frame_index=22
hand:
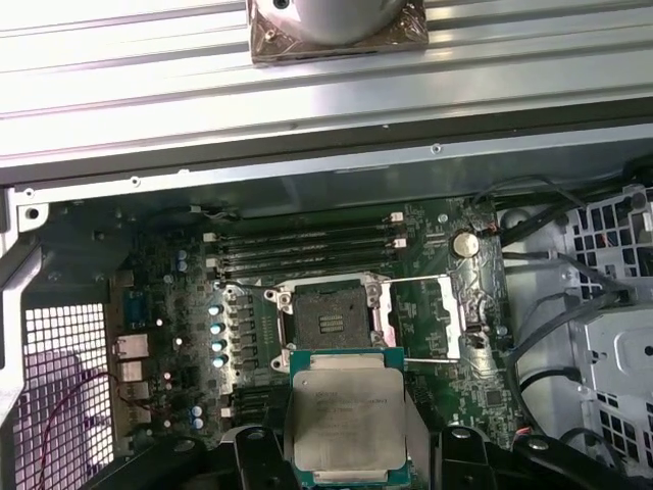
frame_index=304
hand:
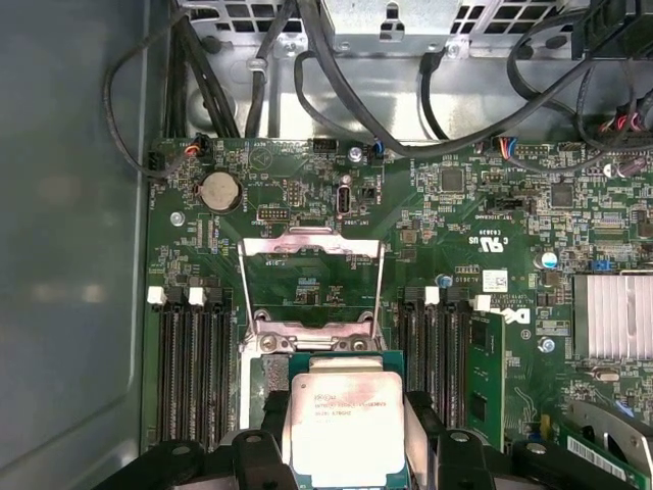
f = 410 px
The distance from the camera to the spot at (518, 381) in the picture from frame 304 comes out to 20.8 centimeters.
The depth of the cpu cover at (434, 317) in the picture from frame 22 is 32.4 centimeters.
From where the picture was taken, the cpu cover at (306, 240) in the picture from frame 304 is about 21.3 centimeters away.
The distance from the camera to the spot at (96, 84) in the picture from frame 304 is 17.3 centimeters.
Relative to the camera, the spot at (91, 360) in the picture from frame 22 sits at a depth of 27.2 centimeters.
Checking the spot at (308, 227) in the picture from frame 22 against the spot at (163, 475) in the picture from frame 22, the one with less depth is the spot at (163, 475) in the picture from frame 22.
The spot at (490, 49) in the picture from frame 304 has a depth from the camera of 23.4 centimeters.
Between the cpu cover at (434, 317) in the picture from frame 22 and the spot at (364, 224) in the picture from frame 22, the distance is 9.3 centimeters.
